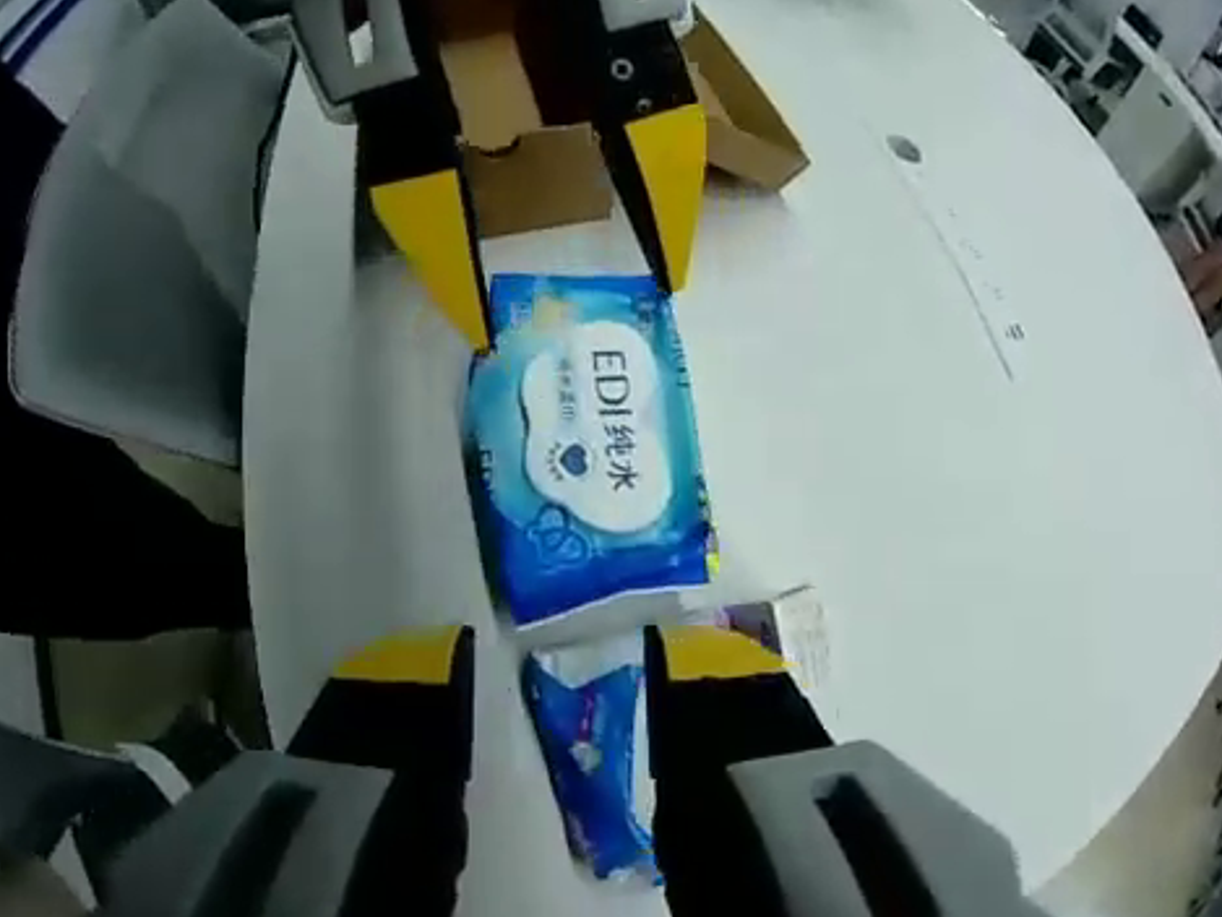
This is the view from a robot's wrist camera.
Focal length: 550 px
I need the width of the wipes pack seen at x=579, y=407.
11.2 cm.
